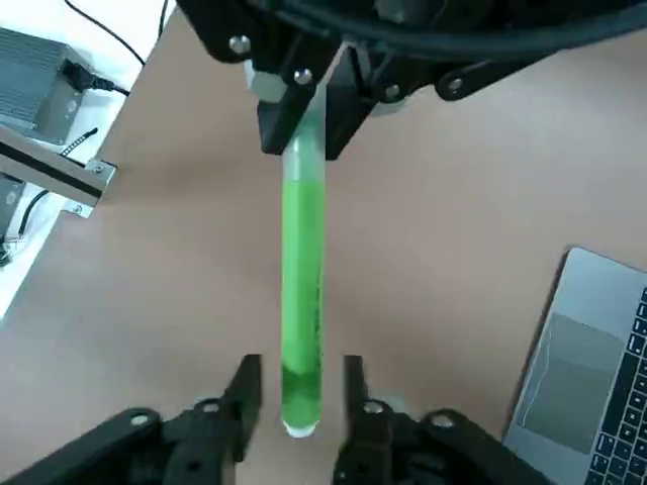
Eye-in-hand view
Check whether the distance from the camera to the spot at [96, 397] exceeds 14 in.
Yes
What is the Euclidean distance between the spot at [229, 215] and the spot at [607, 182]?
Roughly 18.4 in
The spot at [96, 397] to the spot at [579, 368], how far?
Roughly 22.5 in
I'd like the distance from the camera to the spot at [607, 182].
Roughly 18.8 in
